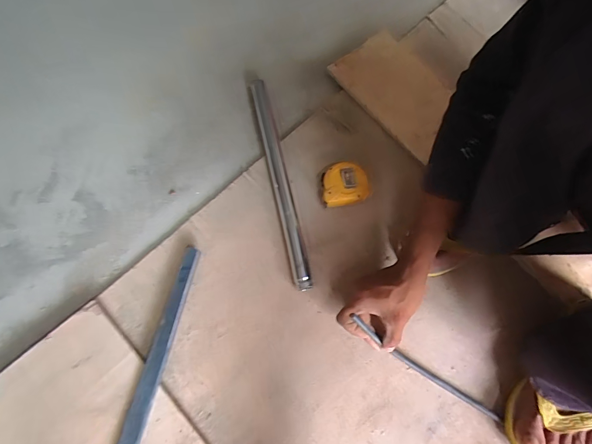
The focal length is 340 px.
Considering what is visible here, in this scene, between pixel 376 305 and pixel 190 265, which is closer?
pixel 376 305

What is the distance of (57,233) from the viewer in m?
0.493

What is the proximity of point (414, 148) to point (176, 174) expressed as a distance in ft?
1.293

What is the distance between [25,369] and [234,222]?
31.4 centimetres

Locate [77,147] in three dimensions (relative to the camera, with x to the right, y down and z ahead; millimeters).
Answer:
(-363, -123, 559)

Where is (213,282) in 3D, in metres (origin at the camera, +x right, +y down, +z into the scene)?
(-0.116, 0.085, 0.473)

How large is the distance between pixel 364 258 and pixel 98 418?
0.397 metres

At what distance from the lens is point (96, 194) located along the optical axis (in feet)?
1.693

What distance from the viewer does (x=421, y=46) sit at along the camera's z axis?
2.037ft

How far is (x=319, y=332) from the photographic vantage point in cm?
46.1

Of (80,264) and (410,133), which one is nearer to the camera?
(80,264)

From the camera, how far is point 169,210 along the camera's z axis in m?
0.515

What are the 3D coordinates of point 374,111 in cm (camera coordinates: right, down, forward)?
(13.3, -18.7, 56.5)

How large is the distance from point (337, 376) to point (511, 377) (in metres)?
0.235

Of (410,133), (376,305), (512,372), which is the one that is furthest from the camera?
(410,133)

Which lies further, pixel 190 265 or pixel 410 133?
pixel 410 133

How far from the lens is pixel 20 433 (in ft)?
1.305

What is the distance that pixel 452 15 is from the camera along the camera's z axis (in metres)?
0.652

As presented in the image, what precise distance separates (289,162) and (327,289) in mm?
209

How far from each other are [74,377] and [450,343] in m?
0.492

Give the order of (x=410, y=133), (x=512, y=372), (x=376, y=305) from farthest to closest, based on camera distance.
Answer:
(x=410, y=133), (x=512, y=372), (x=376, y=305)

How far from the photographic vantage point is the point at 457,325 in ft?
1.552

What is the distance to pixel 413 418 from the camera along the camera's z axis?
0.431 metres
